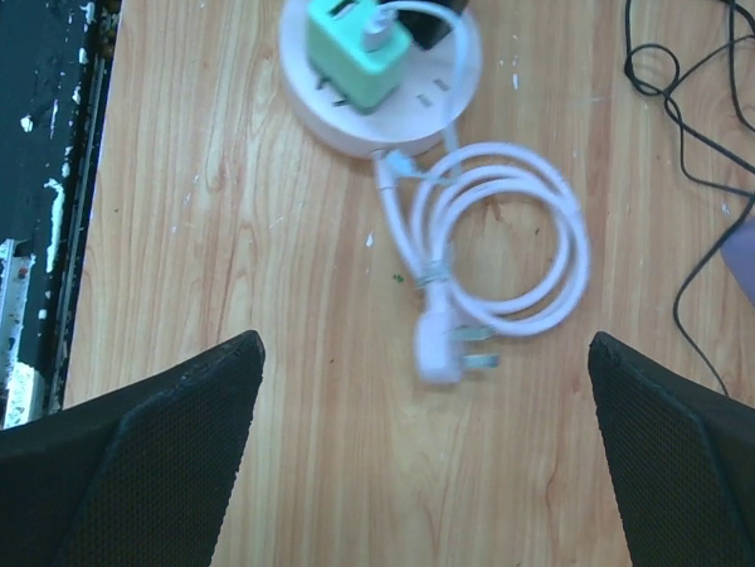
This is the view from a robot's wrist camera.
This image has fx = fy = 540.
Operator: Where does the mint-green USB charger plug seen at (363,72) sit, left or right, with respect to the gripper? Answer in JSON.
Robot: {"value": "left"}
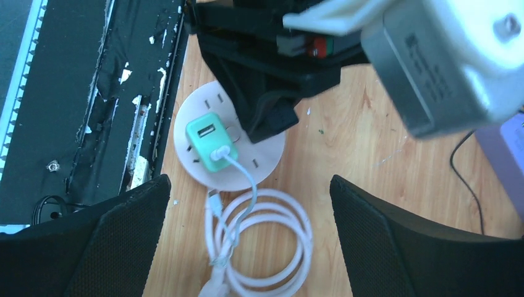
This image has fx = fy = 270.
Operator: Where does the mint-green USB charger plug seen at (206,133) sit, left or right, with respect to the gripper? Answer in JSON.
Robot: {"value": "left"}
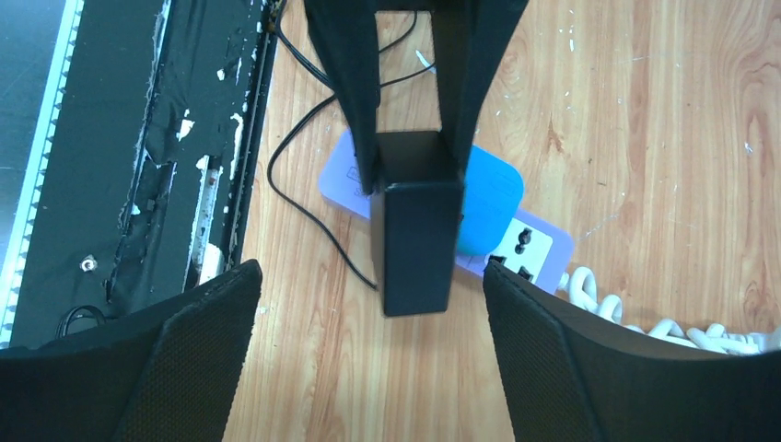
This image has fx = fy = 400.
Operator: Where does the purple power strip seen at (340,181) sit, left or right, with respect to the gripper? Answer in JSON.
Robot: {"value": "left"}
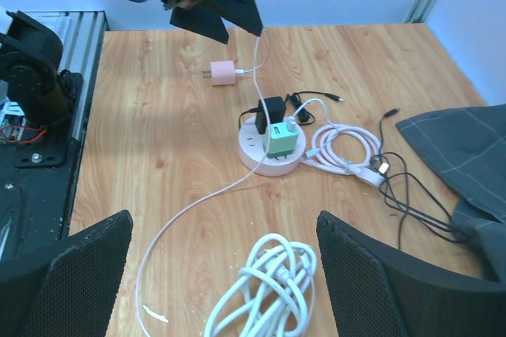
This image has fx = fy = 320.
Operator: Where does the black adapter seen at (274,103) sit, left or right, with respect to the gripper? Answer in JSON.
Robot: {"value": "right"}
